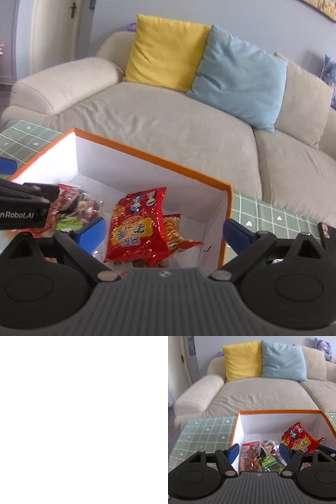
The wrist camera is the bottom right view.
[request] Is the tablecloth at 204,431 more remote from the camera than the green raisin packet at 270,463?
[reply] Yes
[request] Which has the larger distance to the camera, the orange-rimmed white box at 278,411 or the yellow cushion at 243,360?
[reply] The yellow cushion is farther.
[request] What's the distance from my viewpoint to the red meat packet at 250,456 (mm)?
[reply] Around 260 mm.
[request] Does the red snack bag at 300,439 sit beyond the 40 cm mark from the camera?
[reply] No
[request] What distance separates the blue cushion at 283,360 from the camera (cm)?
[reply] 72.7 cm or so.
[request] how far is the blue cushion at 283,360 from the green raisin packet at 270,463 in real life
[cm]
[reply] Straight line: 85.5 cm.
